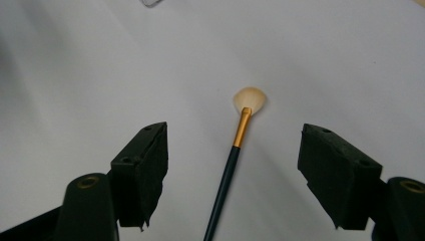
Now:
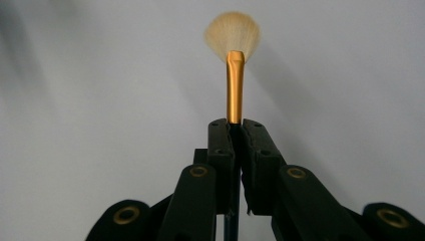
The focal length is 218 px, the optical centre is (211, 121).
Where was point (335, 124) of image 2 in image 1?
[283, 138]
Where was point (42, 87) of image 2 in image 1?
[27, 115]
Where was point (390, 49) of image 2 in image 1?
[327, 72]
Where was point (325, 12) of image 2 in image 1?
[274, 41]
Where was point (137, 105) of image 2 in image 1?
[114, 129]
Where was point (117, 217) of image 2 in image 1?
on the gripper
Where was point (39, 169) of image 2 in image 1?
[26, 191]
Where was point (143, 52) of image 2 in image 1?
[119, 80]
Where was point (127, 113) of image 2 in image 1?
[106, 137]
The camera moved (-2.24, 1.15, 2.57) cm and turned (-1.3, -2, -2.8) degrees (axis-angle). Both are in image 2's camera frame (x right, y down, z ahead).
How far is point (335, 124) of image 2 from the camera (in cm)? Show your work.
Same point in image 1: (283, 138)
Lens distortion: small
With the camera's turn undone = (283, 138) rotated by (1.3, 2, 2.8) degrees = (291, 137)
Parallax in x = 291 − 335 = -44 px
Pixels from centre = 291 − 211 = 80 px
Depth = (focal length × move right − pixels from centre × move ahead) ÷ parallax = (218 × (-2.24) − 80 × 2.57) ÷ (-44) = (-488.32 − 205.6) ÷ (-44) = -693.92 ÷ (-44) = 15.8 cm
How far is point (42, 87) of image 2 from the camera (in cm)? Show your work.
Same point in image 1: (27, 115)
Lens distortion: small
With the camera's turn undone = (27, 115) rotated by (1.3, 2, 2.8) degrees = (40, 102)
Parallax in y = 102 − 87 = 15 px
Pixels from centre = 102 − 121 = -19 px
Depth = (focal length × move down − pixels from centre × move ahead) ÷ parallax = (218 × 1.15 − (-19) × 2.57) ÷ 15 = (250.7 − (-48.83)) ÷ 15 = 299.53 ÷ 15 = 20.0 cm
